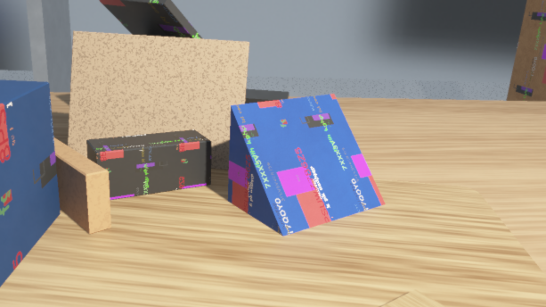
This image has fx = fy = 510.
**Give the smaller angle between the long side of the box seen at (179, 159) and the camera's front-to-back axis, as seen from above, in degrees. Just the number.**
59

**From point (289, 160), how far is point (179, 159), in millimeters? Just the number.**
80

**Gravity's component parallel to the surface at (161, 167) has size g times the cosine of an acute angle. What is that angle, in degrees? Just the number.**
0

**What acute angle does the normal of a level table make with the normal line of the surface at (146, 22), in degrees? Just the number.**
42

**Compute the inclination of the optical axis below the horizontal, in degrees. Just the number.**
18

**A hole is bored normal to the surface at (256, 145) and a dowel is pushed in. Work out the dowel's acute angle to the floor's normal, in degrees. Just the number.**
48

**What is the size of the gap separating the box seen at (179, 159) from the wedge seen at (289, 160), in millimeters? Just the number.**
31

